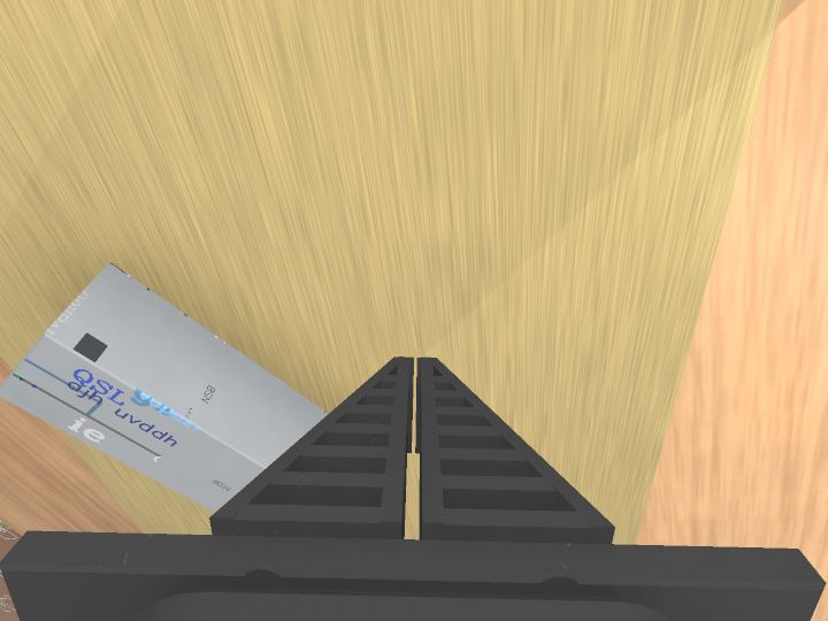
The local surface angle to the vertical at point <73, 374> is 90 degrees.
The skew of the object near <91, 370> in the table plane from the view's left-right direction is 46 degrees.
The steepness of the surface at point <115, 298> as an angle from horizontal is 90 degrees.
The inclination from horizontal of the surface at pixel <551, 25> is 0 degrees.
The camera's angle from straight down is 40 degrees.
